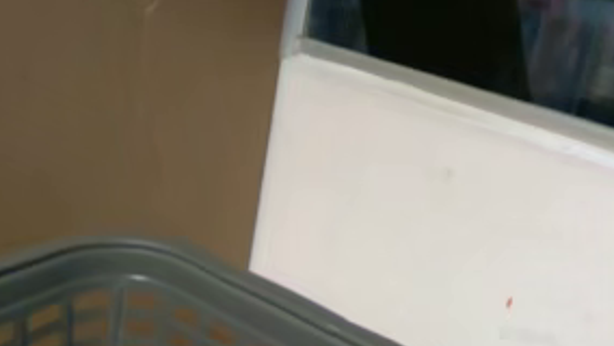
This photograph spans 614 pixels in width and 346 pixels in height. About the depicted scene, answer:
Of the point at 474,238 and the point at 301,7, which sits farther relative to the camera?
the point at 301,7

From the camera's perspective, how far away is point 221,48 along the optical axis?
77.0 cm

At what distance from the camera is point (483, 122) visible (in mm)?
756

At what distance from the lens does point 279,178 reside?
918 mm

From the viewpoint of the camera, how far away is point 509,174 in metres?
0.748

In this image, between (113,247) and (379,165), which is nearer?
(113,247)

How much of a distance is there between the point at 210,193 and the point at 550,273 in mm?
395

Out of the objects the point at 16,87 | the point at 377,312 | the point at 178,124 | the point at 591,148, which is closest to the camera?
the point at 16,87

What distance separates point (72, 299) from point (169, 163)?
272mm

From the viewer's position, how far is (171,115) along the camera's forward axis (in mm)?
740

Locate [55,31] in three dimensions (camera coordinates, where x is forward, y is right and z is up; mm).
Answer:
(595, -203, 115)

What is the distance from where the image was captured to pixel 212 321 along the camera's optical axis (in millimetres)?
504

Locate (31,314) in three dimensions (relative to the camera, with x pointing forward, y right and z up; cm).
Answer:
(48.2, -18.0, -9.3)

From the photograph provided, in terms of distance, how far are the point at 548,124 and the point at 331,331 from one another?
1.296 ft

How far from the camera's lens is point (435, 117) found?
78.7 centimetres

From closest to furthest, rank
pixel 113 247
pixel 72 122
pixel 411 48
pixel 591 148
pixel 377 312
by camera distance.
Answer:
pixel 113 247 → pixel 72 122 → pixel 591 148 → pixel 411 48 → pixel 377 312

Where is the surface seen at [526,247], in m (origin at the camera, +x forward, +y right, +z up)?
(0.748, 0.241, -0.082)

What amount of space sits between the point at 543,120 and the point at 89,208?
468mm

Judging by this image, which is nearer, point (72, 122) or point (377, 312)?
point (72, 122)

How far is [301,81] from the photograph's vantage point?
877 mm

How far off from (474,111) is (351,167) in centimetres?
17.2

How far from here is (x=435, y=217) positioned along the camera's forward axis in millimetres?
804

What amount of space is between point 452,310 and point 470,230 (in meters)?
0.101
